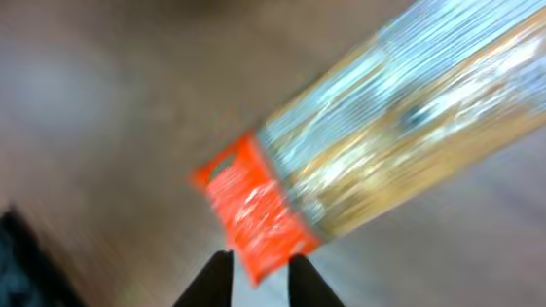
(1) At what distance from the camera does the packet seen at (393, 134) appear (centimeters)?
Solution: 18.6 centimeters
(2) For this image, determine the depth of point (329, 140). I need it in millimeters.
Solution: 200 millimeters
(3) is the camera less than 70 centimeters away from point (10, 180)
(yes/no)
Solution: yes
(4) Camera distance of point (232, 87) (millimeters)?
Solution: 226 millimeters
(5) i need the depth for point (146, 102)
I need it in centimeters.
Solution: 25.4 centimeters
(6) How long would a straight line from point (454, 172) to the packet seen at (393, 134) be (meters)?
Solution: 0.039 meters
